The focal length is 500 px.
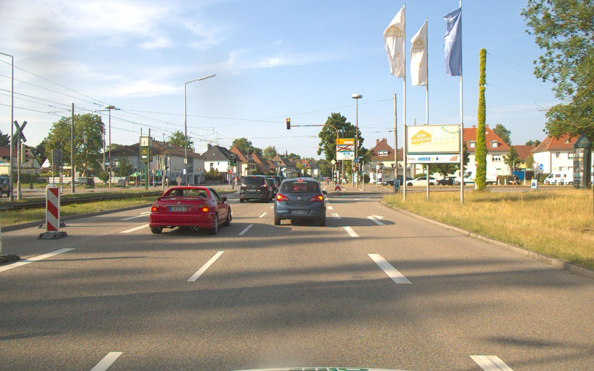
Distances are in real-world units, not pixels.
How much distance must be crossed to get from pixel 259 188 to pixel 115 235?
17.5m

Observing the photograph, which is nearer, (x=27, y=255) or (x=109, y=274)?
(x=109, y=274)

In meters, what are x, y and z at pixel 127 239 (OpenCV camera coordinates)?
(-4.22, 1.32, 12.08)

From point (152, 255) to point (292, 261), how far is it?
2773 mm

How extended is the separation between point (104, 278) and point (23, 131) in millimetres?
27332

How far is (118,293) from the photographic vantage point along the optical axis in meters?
6.55

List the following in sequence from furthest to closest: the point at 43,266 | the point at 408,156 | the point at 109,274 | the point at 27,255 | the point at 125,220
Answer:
the point at 408,156 > the point at 125,220 > the point at 27,255 > the point at 43,266 > the point at 109,274

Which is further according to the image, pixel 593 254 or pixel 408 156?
pixel 408 156

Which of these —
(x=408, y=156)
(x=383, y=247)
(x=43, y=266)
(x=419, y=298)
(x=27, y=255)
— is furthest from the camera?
(x=408, y=156)

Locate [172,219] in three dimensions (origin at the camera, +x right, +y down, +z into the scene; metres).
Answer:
(-3.18, 0.86, 12.30)

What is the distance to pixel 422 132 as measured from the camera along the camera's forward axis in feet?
95.5

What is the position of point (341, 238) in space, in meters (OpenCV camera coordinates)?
(1.03, 1.38, 12.98)

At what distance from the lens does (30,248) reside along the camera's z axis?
10806 millimetres

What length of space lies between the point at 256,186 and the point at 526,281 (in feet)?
76.4

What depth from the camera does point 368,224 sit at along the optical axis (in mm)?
17098

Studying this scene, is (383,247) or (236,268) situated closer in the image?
(236,268)

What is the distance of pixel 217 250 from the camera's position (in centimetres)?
1054

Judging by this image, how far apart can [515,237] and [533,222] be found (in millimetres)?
5562

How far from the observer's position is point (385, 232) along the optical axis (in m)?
14.5

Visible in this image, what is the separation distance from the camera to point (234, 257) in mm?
9633

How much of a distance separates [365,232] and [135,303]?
370 inches

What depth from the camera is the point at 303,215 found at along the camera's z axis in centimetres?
1558

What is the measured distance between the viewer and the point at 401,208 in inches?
977
